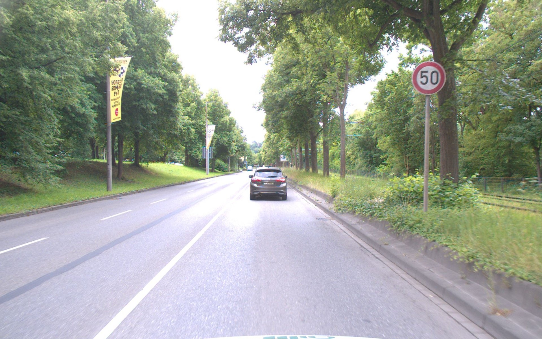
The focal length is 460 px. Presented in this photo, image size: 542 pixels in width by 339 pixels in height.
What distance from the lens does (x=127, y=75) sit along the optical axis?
31859 millimetres

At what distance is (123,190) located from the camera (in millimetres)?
26967

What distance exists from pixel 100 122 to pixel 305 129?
20.8 meters

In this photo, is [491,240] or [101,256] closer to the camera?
[491,240]

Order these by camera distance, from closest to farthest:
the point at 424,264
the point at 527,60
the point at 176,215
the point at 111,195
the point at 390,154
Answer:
the point at 424,264, the point at 176,215, the point at 111,195, the point at 527,60, the point at 390,154

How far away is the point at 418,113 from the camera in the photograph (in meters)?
51.8

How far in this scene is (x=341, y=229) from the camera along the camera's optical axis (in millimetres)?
11297

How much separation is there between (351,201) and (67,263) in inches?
336

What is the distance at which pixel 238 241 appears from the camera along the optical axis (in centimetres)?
943

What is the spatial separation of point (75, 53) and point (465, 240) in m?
16.8

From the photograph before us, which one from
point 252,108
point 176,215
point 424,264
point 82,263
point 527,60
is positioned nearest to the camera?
point 424,264

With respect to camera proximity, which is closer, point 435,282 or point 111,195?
point 435,282

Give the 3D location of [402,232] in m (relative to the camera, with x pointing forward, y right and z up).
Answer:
(8.47, 2.36, -1.17)

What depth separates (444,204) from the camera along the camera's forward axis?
9.09m

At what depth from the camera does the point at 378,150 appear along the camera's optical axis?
7976 centimetres

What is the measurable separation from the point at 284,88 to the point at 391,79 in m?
26.8

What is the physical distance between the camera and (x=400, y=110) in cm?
5586

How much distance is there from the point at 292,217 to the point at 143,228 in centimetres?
463

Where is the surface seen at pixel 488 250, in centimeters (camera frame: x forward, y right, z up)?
(561, 263, -98)

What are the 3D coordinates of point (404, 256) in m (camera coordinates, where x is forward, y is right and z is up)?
(7.28, 2.06, -1.37)

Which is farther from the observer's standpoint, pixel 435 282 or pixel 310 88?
pixel 310 88

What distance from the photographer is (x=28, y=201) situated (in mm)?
17248

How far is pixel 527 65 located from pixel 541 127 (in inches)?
148
